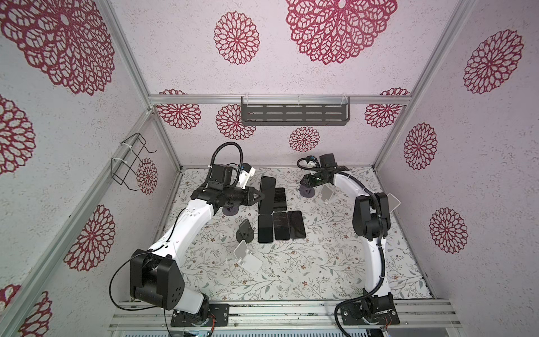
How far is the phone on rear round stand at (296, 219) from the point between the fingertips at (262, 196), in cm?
29.3
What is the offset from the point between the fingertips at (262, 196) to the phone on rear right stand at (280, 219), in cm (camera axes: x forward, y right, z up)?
20.9, 7.8, -12.3
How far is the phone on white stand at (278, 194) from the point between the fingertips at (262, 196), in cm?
31.4
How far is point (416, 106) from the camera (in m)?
0.952
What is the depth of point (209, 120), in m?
1.052
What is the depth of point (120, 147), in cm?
78.7
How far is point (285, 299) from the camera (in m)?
0.793
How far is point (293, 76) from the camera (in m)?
0.891
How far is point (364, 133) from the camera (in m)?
1.121
